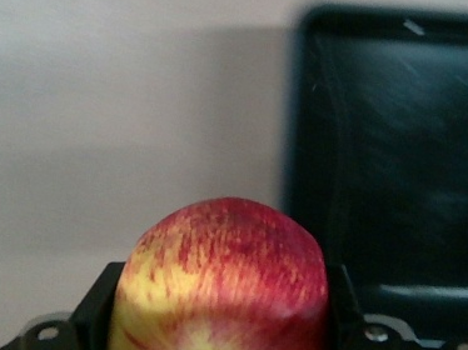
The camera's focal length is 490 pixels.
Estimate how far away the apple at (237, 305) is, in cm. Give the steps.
Actual span ≈ 5.7 cm
Edge pixels: (114, 305), (327, 305)
Span in pixels = 327 - 114 = 213 px
Depth = focal length × actual span / span in pixels = 490 × 5.7 / 213 = 13.1 cm
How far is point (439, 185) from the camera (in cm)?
32.5
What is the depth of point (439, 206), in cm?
32.8
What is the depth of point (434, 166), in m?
0.32
